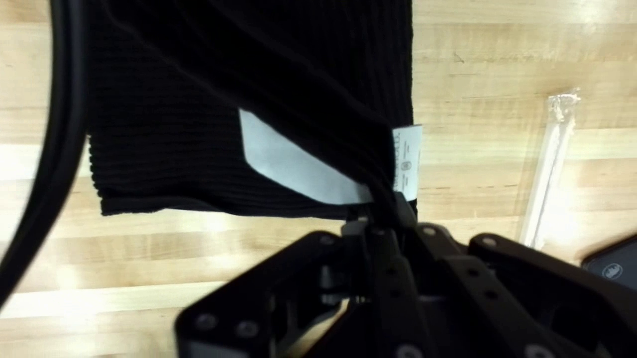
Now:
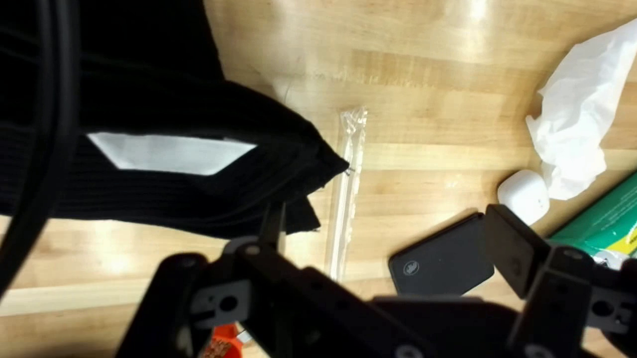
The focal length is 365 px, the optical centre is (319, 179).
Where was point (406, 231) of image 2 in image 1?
[607, 229]
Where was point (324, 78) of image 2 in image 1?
[533, 60]
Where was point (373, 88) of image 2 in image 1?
[588, 66]
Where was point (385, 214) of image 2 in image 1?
[585, 209]
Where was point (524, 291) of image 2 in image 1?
on the gripper
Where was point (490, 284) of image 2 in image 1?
out of view
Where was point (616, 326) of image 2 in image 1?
on the gripper
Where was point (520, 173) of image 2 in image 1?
out of view
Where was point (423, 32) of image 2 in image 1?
out of view
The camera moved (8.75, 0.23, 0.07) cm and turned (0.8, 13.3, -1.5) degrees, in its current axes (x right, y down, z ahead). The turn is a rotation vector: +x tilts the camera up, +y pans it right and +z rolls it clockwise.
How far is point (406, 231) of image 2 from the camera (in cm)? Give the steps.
Match in image 1: (607, 229)
Lens distortion: small
Corrected for the turn = (607, 229) rotated by (-0.8, -13.3, 1.5) degrees = (488, 233)
Disparity in x = 488 - 406 = 82 px
Pixels from centre = 488 - 319 = 169 px
Depth = (focal length * move right - pixels from centre * move ahead) / disparity = (365 * 8.75 - 169 * 0.07) / 82 = (3193.75 - 11.83) / 82 = 3181.92 / 82 = 38.8 cm
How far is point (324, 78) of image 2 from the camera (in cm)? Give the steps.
Match in image 1: (533, 60)
Lens distortion: small
Corrected for the turn = (533, 60) rotated by (-0.8, -13.3, 1.5) degrees = (433, 81)
Disparity in x = 433 - 324 = 109 px
Pixels from centre = 433 - 319 = 114 px
Depth = (focal length * move right - pixels from centre * move ahead) / disparity = (365 * 8.75 - 114 * 0.07) / 109 = (3193.75 - 7.98) / 109 = 3185.77 / 109 = 29.2 cm
